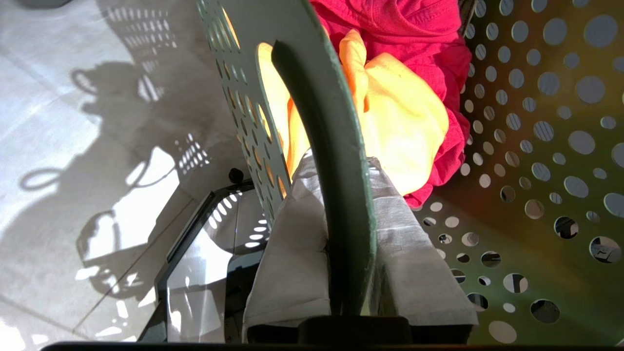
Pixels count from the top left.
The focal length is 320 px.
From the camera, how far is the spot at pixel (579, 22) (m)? 0.17
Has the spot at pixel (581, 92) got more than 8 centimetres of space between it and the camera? yes
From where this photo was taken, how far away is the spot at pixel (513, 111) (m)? 0.22
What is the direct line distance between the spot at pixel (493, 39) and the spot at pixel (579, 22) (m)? 0.05
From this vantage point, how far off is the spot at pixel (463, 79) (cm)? 25
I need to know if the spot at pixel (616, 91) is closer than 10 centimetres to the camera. no
